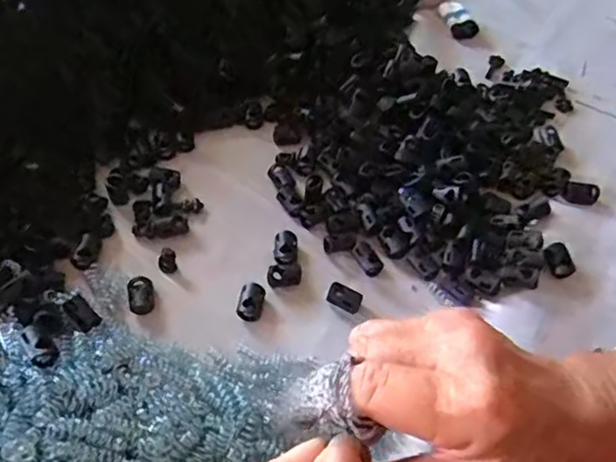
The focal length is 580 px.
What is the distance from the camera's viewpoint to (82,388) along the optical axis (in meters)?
0.27

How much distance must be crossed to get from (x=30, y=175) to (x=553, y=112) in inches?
14.24

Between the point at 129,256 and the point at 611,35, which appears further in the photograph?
the point at 611,35

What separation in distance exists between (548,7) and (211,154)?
326 mm

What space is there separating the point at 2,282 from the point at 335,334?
0.18 meters

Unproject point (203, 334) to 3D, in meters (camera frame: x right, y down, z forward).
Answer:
(-0.058, 0.057, 0.317)

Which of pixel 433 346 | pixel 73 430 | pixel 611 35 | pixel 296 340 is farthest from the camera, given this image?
pixel 611 35

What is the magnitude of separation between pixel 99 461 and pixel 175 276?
0.385 ft

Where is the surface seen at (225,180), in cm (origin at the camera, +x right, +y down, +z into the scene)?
(-5.6, -3.4, 38.8)

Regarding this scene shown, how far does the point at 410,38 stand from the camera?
47.9cm

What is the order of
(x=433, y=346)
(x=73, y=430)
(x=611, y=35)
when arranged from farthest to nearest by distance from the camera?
(x=611, y=35) → (x=73, y=430) → (x=433, y=346)

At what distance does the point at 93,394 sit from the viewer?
10.46 inches

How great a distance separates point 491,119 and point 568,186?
7.2 centimetres

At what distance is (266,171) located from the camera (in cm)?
39.1

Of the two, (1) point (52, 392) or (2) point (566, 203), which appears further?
(2) point (566, 203)

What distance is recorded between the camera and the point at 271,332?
323 mm

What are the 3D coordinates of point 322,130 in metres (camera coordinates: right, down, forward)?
(0.010, -0.071, 0.407)

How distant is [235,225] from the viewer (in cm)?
36.7

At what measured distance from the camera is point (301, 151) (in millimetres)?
397

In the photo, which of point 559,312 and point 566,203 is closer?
point 559,312

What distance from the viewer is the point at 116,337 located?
30.0 cm

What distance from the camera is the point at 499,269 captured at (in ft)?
1.15

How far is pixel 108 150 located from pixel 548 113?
313 mm
